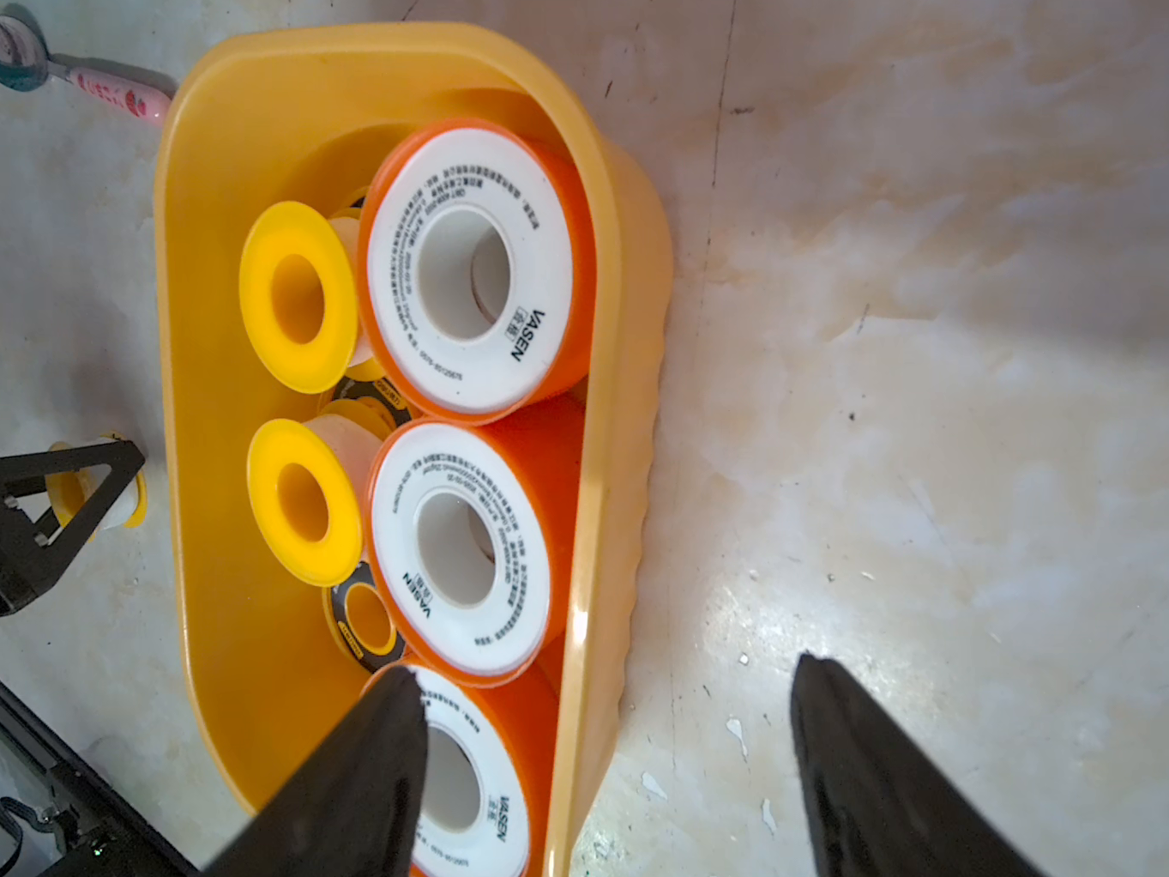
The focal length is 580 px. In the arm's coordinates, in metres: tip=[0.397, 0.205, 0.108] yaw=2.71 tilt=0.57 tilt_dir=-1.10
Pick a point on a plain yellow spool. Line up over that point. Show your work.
Plain yellow spool: at (299, 308)
Spot straight below the gripper: (752, 513)
Error right in the image ≈ -0.151 m
Error up in the image ≈ 0.057 m
Image right, in the arm's axes = (cos(yaw), sin(yaw)) = (cos(2.71), sin(2.71)) = (-0.908, 0.418)
Image up, in the arm's axes = (-sin(yaw), cos(yaw)) = (-0.418, -0.908)
Move = error right * image right + error up * image up = -0.151 * (-0.908, 0.418) + 0.057 * (-0.418, -0.908) = (0.113, -0.115) m
New position = tip + move = (0.397, 0.205) + (0.113, -0.115) = (0.510, 0.090) m
Distance to move = sqrt(0.113^2 + (-0.115)^2) = 0.161 m
Already lined up (within 0.02 m)? 0.161 >= 0.02, so no
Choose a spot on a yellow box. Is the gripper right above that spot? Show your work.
Yellow box: at (294, 108)
Spot straight below the gripper: (752, 513)
Error right in the image ≈ -0.135 m
Error up in the image ≈ 0.115 m
Image right, in the arm's axes = (cos(yaw), sin(yaw)) = (cos(2.71), sin(2.71)) = (-0.908, 0.418)
Image up, in the arm's axes = (-sin(yaw), cos(yaw)) = (-0.418, -0.908)
Move = error right * image right + error up * image up = -0.135 * (-0.908, 0.418) + 0.115 * (-0.418, -0.908) = (0.075, -0.161) m
New position = tip + move = (0.397, 0.205) + (0.075, -0.161) = (0.472, 0.044) m
Distance to move = sqrt(0.075^2 + (-0.161)^2) = 0.178 m
Lined up (within 0.02 m)? 0.178 >= 0.02, so no
